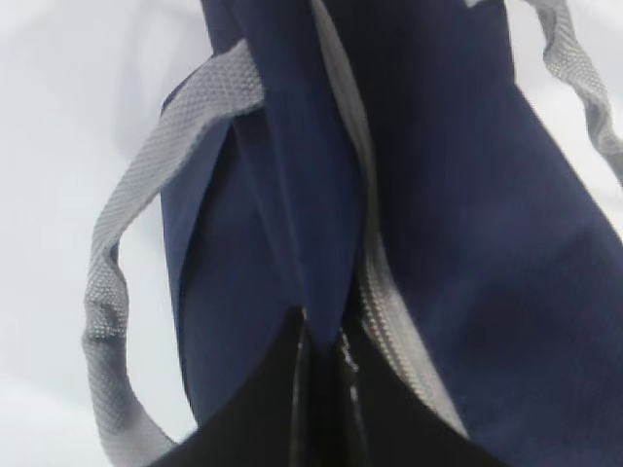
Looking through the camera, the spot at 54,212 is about 31.4 centimetres away.
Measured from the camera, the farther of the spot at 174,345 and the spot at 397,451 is the spot at 174,345.
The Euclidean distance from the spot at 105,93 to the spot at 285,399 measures 30.5 centimetres.
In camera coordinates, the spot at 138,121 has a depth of 32.6 centimetres.
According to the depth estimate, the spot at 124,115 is 32.6 centimetres from the camera.
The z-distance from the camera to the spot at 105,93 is 32.6 centimetres.
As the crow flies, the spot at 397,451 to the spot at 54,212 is 30.7 centimetres.
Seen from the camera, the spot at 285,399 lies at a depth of 7.7 centimetres.
